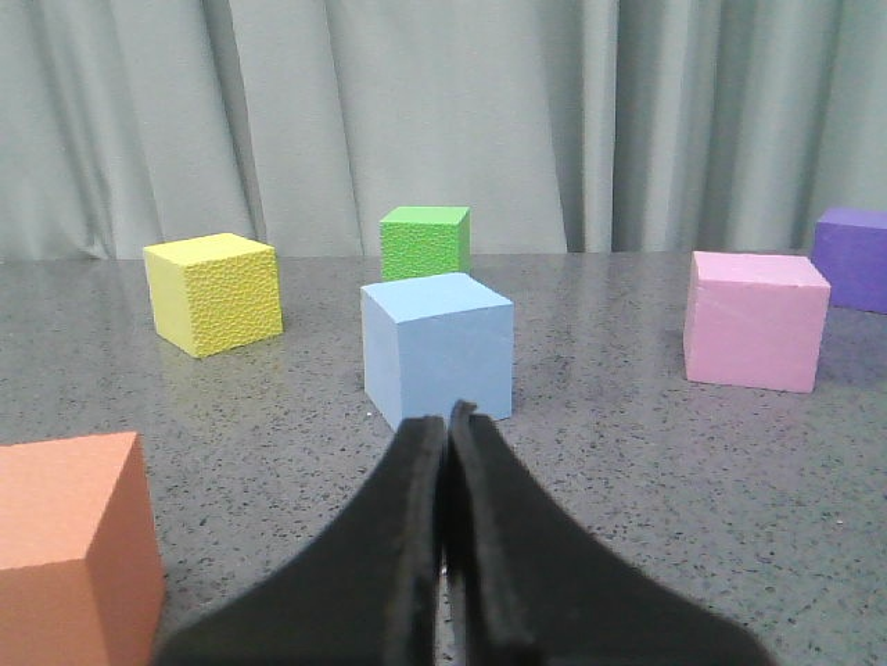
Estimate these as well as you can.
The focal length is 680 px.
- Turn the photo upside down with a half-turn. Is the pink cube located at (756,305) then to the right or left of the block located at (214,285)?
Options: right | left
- left
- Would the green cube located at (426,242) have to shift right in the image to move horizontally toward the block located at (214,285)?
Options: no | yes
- no
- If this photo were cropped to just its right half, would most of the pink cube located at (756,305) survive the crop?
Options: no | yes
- yes
